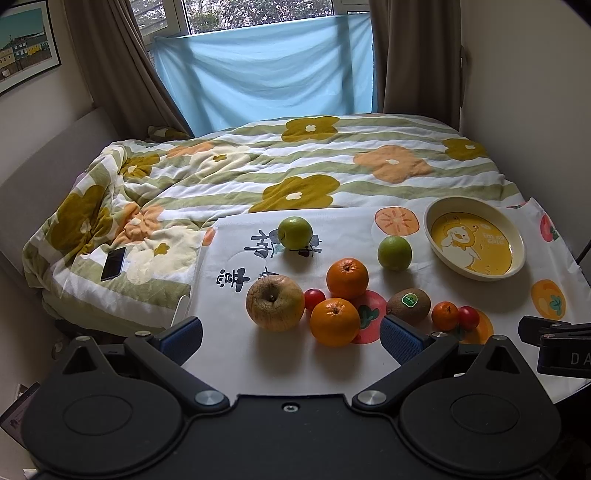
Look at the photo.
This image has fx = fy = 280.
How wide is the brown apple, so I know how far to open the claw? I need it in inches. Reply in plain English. Maybe 2.8 inches.
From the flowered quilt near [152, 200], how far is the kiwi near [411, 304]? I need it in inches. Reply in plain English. My estimate is 40.9 inches.
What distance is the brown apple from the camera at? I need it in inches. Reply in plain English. Somewhere near 12.7 inches.
